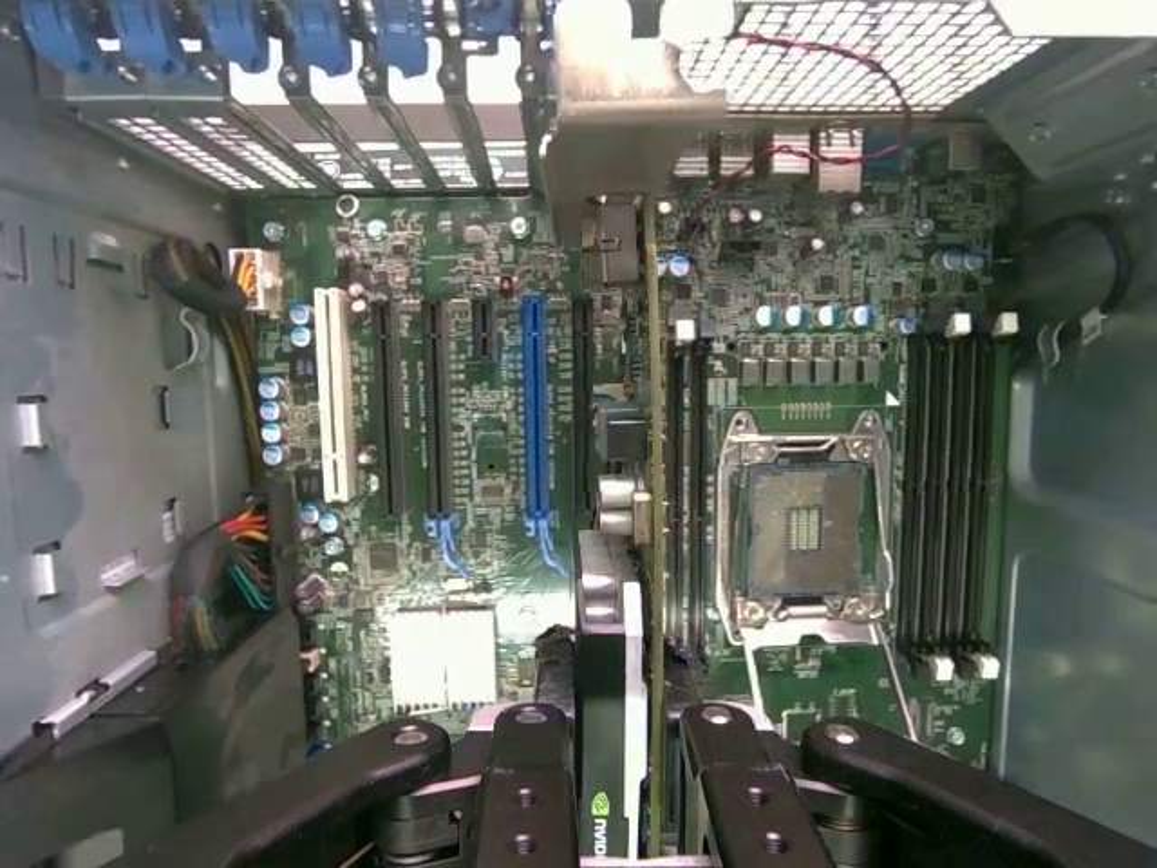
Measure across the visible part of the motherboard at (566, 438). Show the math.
True span ≈ 31.5 cm
Edge pixels: (264, 428), (1001, 454)
Apparent span = √((1001 − 264)² + (454 − 428)²) = 737 px
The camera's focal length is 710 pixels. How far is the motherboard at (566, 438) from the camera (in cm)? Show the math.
Distance from the camera = focal length × true span ÷ apparent span = 710 × 31.5 ÷ 737 = 30.3 cm
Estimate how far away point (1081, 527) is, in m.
0.271
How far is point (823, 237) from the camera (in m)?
0.297
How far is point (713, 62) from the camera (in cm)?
21.1
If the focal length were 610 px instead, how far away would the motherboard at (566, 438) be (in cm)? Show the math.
Distance from the camera = focal length × true span ÷ apparent span = 610 × 31.5 ÷ 737 = 26.1 cm
